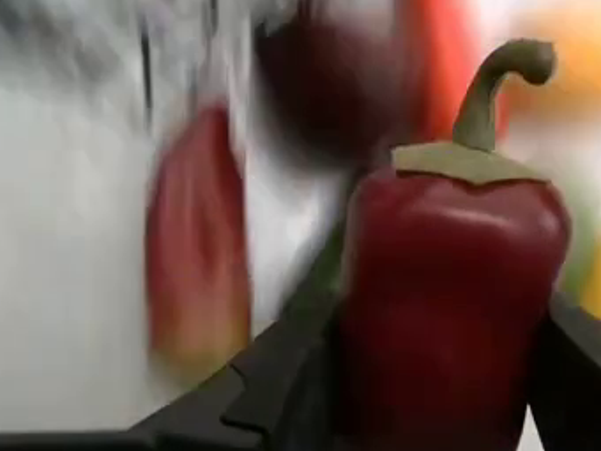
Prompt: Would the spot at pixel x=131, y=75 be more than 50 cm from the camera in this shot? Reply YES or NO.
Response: NO

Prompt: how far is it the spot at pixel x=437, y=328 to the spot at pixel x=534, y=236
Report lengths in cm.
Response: roughly 2.0 cm

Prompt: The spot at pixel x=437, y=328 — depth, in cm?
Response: About 8.7 cm.

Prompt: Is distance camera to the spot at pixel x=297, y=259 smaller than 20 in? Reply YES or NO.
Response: YES

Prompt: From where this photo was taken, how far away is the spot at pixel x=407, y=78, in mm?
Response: Close to 282 mm.

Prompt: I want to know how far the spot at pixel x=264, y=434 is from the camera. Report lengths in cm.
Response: Around 6.2 cm.

